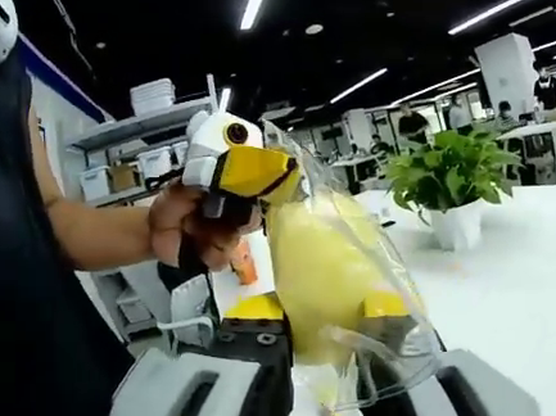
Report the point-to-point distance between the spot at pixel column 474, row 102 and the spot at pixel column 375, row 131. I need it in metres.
About 2.378 m.
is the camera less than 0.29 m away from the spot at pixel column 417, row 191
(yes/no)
No.
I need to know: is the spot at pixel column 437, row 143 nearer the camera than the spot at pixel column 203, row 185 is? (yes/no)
No.
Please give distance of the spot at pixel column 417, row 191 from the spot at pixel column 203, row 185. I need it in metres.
About 0.597 m.
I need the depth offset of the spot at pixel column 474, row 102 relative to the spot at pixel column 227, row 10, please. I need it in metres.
About 1.886 m.
